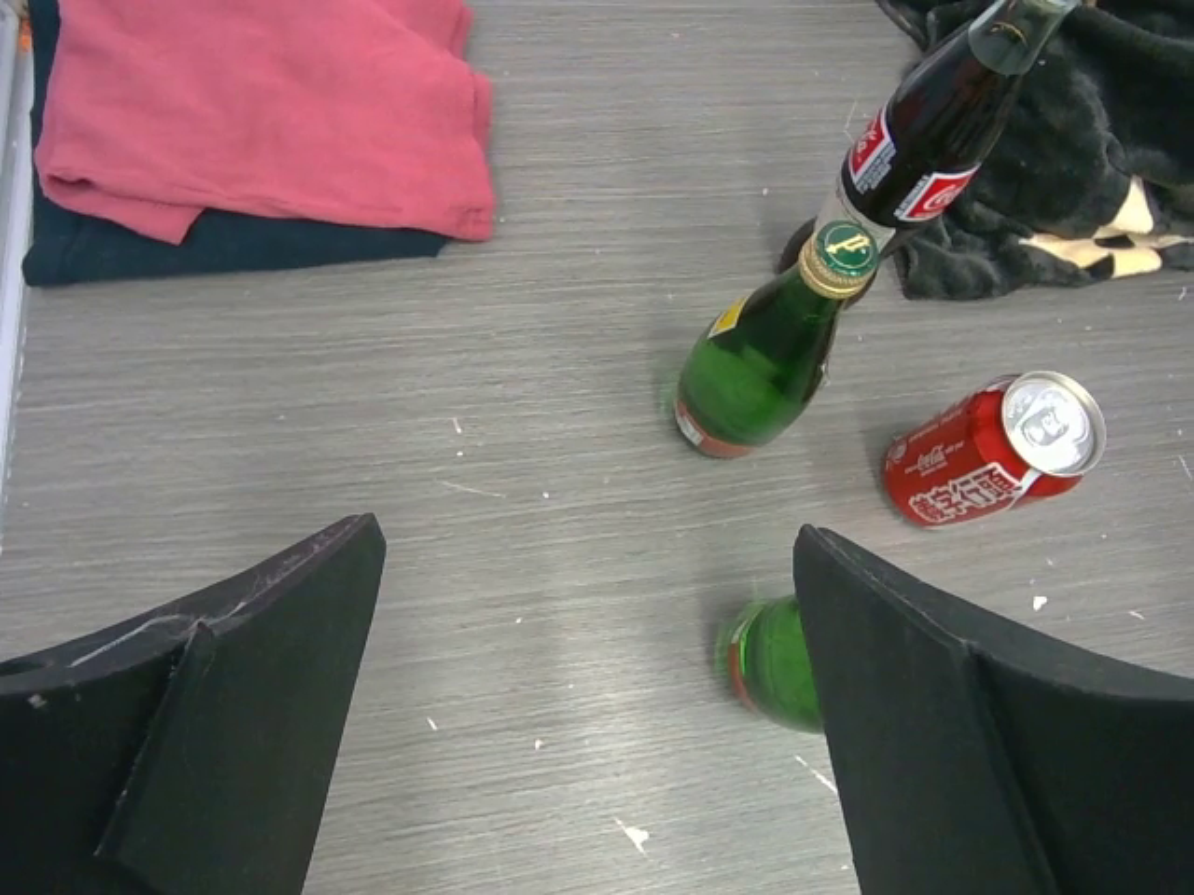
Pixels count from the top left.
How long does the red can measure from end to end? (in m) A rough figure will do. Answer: close to 0.12 meters
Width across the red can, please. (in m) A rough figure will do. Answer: Roughly 0.06 meters.
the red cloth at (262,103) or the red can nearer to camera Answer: The red can is closer to the camera.
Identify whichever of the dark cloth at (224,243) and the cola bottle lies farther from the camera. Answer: Looks like the dark cloth.
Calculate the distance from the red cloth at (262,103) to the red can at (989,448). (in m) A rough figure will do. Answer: Best guess: 0.45 meters.
